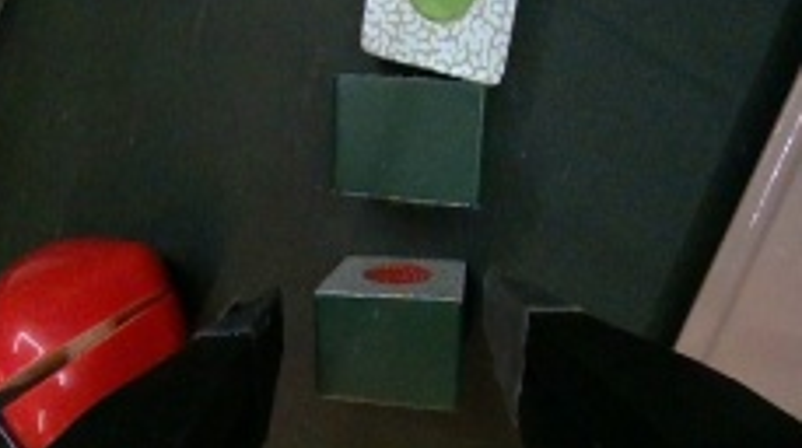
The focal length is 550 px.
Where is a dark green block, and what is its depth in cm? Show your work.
Position in the image: (418, 141)
Endpoints: (337, 135), (481, 144)
Apparent span = √((481 - 337)² + (144 - 135)²) = 144 px
Physical span ≈ 3.5 cm
Distance from the camera = focal length × physical span / apparent span = 550 × 3.5 / 144 = 13.4 cm
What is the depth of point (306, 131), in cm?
18.2
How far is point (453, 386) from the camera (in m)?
0.135
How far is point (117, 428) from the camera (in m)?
0.083
